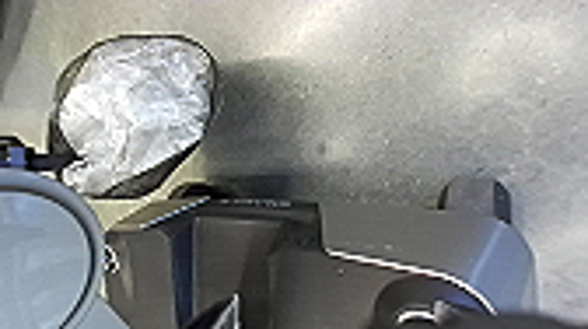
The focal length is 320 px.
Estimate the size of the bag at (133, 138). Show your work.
True size ≈ 23.7 cm
Edges: (133, 36), (133, 197)
Apparent size = 197 - 36 = 161 px
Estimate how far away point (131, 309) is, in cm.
55.8
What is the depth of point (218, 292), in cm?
47.5
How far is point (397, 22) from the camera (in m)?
0.49
